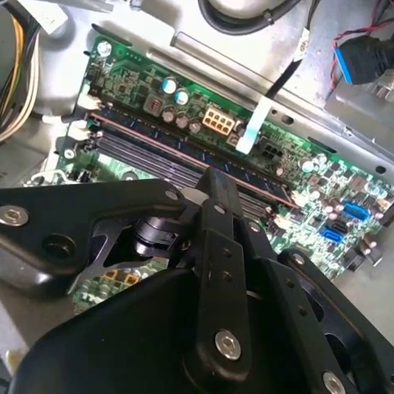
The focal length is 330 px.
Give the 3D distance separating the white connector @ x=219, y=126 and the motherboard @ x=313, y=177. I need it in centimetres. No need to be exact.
8
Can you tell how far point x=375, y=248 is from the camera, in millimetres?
254
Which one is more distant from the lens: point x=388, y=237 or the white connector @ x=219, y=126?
point x=388, y=237
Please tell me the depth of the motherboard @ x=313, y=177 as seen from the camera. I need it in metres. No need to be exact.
0.23
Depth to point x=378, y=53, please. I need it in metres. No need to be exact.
0.15
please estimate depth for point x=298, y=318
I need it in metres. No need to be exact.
0.08
